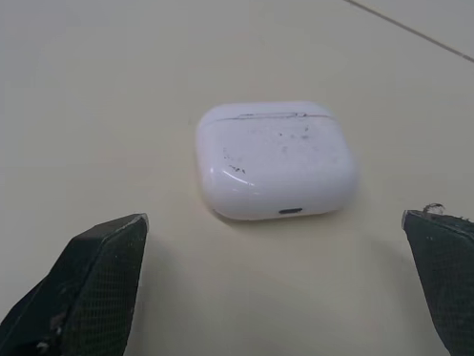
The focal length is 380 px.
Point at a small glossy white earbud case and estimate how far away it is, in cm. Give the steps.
Pixel: (275, 160)
Opposite edges: (198, 164), (351, 154)
Apparent size = √((351 - 198)² + (164 - 154)²) = 153 px
Physical size ≈ 4.6 cm
Depth = focal length × physical size / apparent size = 380 × 4.6 / 153 = 11.4 cm
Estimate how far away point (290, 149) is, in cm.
11.2
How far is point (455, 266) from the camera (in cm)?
7.6
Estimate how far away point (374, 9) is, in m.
0.214
